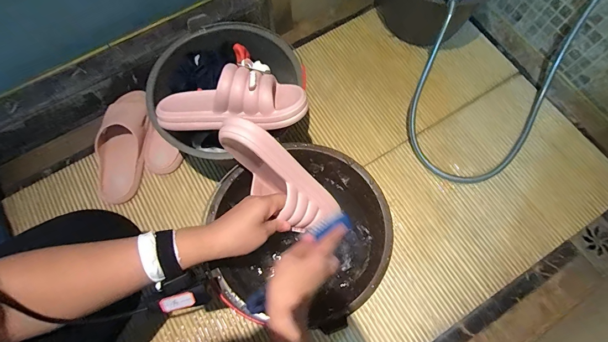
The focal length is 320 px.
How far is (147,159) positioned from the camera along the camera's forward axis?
2.311 ft

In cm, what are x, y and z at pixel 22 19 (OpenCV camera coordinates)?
(-52.8, -28.3, 60.1)

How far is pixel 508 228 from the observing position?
2.189 ft

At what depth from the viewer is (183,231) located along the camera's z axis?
40.2cm

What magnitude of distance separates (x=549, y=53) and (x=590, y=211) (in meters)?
0.394

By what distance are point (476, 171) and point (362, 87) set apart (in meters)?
0.319

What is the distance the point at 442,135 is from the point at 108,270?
0.681m

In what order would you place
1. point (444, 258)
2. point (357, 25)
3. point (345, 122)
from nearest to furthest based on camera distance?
point (444, 258)
point (345, 122)
point (357, 25)

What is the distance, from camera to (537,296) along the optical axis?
640 mm

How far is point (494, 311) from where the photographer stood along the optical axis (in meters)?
0.630

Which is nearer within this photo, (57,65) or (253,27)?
(253,27)

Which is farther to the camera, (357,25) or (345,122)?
(357,25)

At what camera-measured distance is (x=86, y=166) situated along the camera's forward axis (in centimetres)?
71.2

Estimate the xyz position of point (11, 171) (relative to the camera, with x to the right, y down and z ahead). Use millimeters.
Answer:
(-652, 2, 714)

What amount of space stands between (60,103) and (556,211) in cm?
108.8

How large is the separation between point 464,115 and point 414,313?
1.487 feet

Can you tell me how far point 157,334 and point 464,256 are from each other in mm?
617

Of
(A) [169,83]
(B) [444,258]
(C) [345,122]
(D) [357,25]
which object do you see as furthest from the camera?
(D) [357,25]

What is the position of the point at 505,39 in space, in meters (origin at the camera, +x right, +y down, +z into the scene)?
(0.526, -0.344, 0.838)

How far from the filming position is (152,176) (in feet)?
2.319

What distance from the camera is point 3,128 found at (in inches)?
26.43

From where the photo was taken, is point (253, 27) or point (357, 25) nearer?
point (253, 27)

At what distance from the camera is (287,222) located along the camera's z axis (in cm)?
47.1
